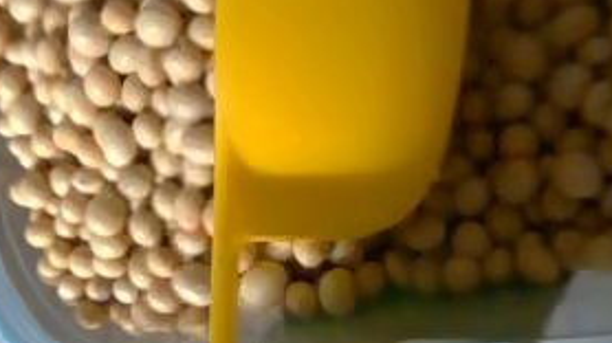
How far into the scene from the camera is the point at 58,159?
0.14 m

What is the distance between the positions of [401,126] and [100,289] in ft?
0.23

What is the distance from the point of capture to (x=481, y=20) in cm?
11.1

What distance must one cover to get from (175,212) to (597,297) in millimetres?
68

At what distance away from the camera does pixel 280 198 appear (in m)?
0.10

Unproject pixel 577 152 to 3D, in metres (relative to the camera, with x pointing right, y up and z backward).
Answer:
(0.037, 0.002, -0.106)

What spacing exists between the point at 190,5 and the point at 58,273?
0.06m

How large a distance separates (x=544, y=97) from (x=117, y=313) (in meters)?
0.09

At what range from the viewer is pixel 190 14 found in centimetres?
12.4

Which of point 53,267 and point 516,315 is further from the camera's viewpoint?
point 53,267

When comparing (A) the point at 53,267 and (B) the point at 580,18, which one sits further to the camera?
(A) the point at 53,267

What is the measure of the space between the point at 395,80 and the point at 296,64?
13 millimetres

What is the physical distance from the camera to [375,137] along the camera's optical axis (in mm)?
98

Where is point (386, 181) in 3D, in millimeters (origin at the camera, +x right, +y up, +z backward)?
(11, -2, -101)

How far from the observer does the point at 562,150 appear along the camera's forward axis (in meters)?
0.11

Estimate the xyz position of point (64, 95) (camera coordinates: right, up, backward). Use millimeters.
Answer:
(-47, 15, -136)

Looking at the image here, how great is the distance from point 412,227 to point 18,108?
3.25 inches

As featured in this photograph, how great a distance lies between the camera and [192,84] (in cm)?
12.4

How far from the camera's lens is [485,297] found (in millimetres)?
109

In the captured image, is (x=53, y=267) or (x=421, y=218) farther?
(x=53, y=267)

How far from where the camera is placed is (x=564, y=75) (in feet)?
0.35
